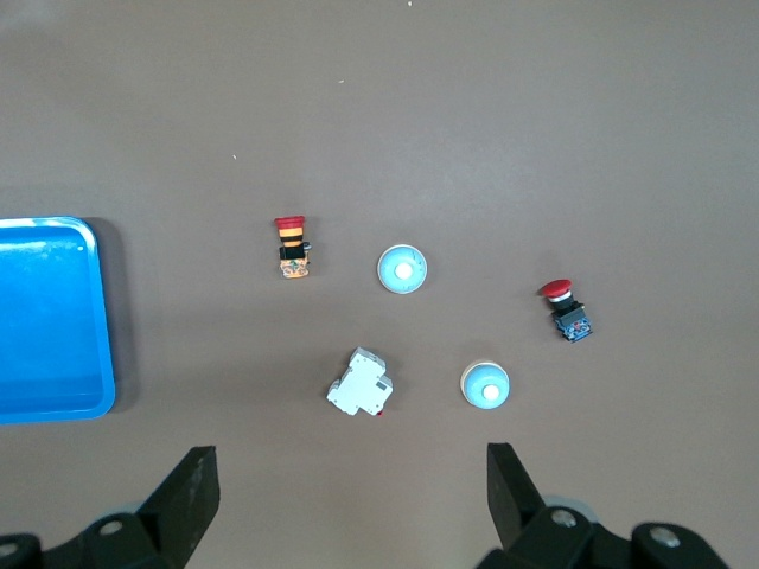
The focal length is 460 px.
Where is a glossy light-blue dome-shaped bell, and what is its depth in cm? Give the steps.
Position in the image: (486, 384)
Edge pixels: (461, 384), (509, 384)
Size in pixels = 509 - 461 = 48 px
Physical size ≈ 6.1 cm
Distance from the camera = focal length * physical size / size in pixels = 460 * 6.1 / 48 = 58.5 cm
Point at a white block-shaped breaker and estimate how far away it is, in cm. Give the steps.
Position in the image: (364, 388)
Edge pixels: (346, 413), (381, 361)
Size in pixels = sqrt((381 - 346)^2 + (413 - 361)^2) = 63 px
Physical size ≈ 8.3 cm
Distance from the camera = focal length * physical size / size in pixels = 460 * 8.3 / 63 = 60.6 cm
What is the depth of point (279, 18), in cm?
56.9
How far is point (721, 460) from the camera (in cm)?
65.0
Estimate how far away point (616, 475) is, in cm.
65.1
